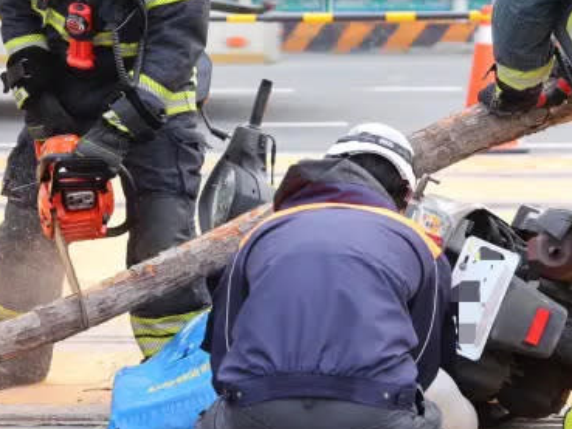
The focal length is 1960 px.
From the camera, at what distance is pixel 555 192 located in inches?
382

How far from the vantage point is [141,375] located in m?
5.58

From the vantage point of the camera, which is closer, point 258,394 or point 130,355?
point 258,394

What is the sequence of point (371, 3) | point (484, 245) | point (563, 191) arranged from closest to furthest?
point (484, 245) → point (563, 191) → point (371, 3)

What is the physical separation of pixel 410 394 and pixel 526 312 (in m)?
0.81

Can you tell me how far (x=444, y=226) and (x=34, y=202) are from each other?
4.73 ft

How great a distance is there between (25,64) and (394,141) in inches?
58.9

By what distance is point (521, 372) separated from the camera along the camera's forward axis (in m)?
5.70

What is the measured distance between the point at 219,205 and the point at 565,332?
4.18 ft

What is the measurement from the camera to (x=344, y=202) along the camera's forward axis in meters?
4.90

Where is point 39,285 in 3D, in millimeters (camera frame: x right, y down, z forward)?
(-815, 236, 6481)

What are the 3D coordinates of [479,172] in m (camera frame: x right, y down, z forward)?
(1.02, -0.22, 10.39)

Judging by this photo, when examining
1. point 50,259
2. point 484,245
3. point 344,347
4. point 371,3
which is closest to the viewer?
point 344,347

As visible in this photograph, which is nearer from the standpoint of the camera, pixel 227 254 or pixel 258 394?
pixel 258 394

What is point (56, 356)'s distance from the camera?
676 cm

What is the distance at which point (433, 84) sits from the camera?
14.6m

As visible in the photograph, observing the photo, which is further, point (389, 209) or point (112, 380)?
point (112, 380)

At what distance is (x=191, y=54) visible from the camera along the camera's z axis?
19.7 ft

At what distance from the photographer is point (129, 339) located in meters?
6.98

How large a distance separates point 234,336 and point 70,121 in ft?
5.52

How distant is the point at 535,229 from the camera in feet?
19.2

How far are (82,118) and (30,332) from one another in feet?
2.59

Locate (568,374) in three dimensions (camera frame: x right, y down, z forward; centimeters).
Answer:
(82, 46, 576)
